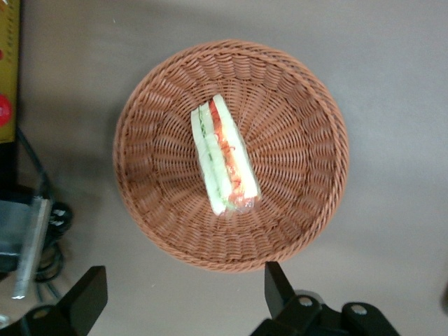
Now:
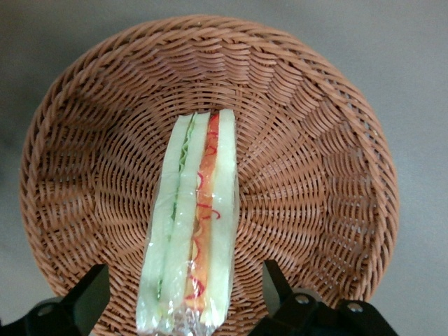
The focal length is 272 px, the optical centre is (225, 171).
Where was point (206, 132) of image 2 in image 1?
[210, 112]
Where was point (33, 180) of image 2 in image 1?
[126, 182]
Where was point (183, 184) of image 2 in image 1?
[208, 141]
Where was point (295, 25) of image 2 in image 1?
[235, 30]
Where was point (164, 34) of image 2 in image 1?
[166, 69]
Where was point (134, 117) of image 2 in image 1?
[165, 125]
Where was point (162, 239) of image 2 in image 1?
[210, 171]
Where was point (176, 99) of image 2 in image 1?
[185, 104]
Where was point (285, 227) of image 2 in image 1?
[283, 152]
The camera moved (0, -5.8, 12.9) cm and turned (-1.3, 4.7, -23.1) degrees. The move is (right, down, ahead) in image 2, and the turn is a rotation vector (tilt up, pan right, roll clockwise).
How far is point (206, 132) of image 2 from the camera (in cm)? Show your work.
Match in image 1: (210, 112)
Lens distortion: small
With the camera's turn undone = (210, 112) rotated by (1.3, -4.7, 23.1) degrees = (214, 100)
Shift in y = 100 - 132 = -32 px
Pixels from centre = 100 - 171 = -71 px
Depth = (focal length × move down - pixels from centre × move ahead) / shift = (272 × (-5.8) - (-71) × 12.9) / (-32) = (-1577.6 - (-915.9)) / (-32) = -661.7 / (-32) = 20.7 cm
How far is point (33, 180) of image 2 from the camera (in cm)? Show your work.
Match in image 1: (126, 182)
Lens distortion: small
With the camera's turn undone = (126, 182) rotated by (1.3, -4.7, 23.1) degrees = (105, 131)
Shift in x = 105 - 33 = 72 px
Pixels from centre = 105 - 225 = -120 px
Depth = (focal length × move right - pixels from centre × move ahead) / shift = (272 × 0 - (-120) × 12.9) / 72 = (0 - (-1548)) / 72 = 1548 / 72 = 21.5 cm
